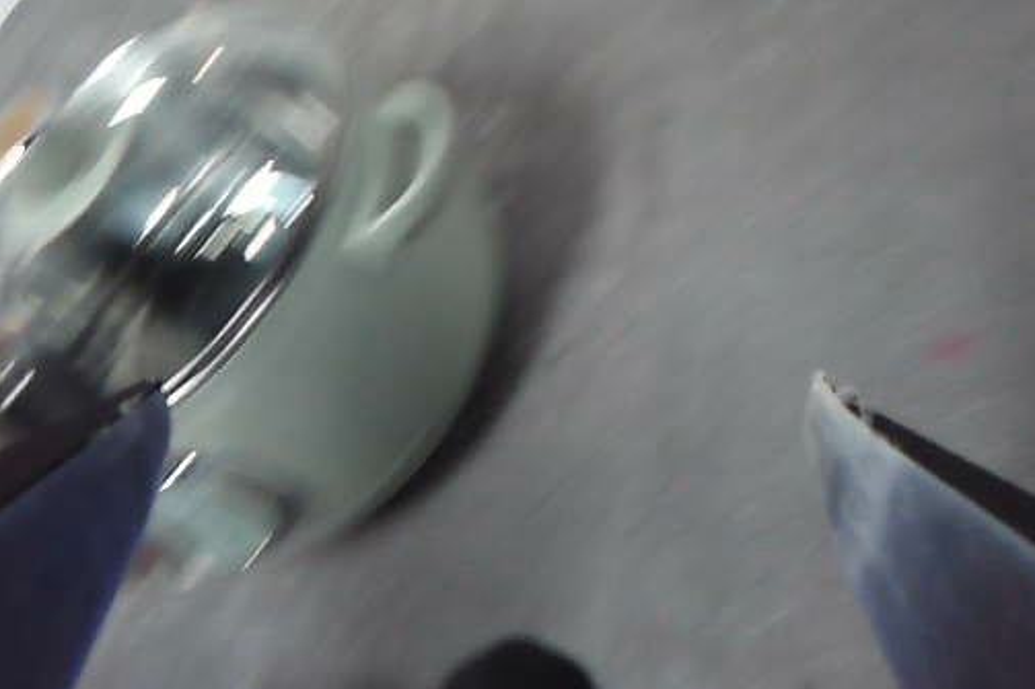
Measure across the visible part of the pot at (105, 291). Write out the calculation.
Actual size ≈ 23.8 cm
Opposite edges: (16, 142), (452, 418)
Apparent size = √((452 - 16)² + (418 - 142)²) = 516 px
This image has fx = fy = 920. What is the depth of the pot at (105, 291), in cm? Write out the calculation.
Depth = focal length · actual size / apparent size = 920 · 23.8 / 516 = 42.4 cm
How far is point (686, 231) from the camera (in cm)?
41.8
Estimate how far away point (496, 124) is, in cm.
52.4
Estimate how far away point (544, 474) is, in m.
0.387
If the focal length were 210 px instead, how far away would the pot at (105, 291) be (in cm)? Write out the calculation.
Depth = focal length · actual size / apparent size = 210 · 23.8 / 516 = 9.7 cm
